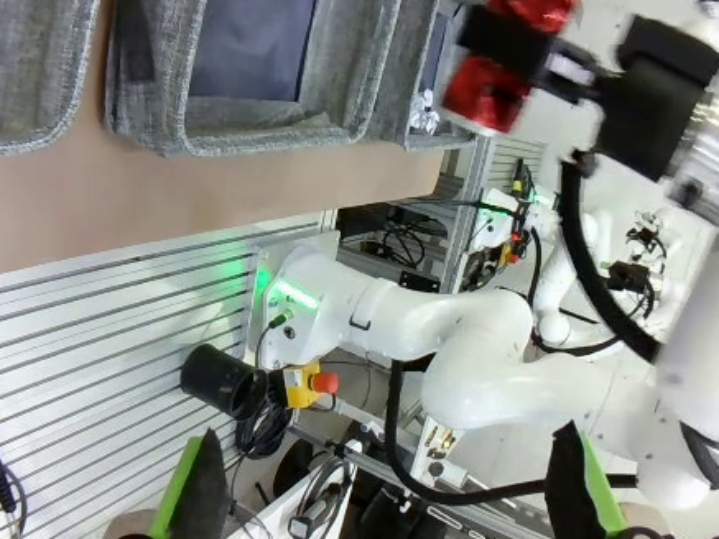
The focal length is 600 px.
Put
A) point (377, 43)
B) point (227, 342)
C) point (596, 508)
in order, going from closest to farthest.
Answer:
point (596, 508) → point (377, 43) → point (227, 342)

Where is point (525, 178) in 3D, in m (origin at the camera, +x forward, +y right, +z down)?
(2.215, 0.638, -0.353)

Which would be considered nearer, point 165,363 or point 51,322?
point 51,322

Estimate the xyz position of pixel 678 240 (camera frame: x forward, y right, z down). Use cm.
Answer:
(273.6, 162.2, -15.7)

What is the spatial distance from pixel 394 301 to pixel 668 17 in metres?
3.092

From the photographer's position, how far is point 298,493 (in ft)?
3.463

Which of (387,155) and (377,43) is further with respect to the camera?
(387,155)

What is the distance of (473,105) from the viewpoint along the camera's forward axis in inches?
14.27

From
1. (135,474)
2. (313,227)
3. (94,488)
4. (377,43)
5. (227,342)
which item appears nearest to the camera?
(377,43)

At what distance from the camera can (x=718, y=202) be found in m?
0.291

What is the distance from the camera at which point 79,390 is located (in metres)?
0.649

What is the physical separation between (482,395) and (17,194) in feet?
2.002

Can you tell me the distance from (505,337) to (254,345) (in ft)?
1.299

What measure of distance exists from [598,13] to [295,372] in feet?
10.151

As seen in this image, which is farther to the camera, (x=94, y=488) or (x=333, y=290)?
(x=333, y=290)

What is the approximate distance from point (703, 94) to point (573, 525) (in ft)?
0.895

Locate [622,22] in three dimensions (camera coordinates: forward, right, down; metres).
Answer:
(3.062, 1.541, -1.462)

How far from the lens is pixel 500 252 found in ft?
7.222

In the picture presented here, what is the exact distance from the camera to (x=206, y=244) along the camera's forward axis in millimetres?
779

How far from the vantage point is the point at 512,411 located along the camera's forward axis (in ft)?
2.546

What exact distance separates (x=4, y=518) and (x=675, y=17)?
3.707 metres

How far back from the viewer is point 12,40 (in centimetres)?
30.2

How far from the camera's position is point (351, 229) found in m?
2.297
